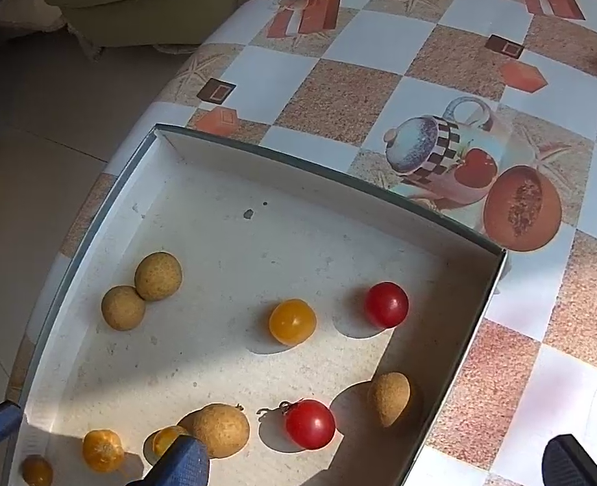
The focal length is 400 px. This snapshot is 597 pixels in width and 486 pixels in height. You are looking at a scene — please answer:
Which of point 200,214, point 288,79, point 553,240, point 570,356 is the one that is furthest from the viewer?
point 288,79

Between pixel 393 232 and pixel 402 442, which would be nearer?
pixel 402 442

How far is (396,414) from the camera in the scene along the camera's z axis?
0.142 meters

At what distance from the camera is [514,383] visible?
15.3 centimetres

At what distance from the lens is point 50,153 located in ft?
4.345

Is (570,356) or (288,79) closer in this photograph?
(570,356)

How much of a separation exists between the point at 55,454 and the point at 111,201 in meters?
0.167

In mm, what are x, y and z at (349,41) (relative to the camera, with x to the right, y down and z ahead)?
(30, -150, 266)

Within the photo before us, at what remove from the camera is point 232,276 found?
210 mm

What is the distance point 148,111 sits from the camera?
28.8 cm

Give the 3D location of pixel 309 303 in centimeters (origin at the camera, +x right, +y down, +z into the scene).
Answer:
(0.5, 2.9, 19.2)

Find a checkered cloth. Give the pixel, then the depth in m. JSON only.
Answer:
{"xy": [578, 194], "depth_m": 0.178}

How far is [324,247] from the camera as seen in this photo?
0.202 metres

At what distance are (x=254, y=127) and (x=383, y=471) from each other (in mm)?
212

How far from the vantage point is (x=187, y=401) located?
19.0cm

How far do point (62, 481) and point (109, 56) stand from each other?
172.6cm

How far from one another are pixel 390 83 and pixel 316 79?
0.049m

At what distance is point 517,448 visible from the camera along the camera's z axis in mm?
141
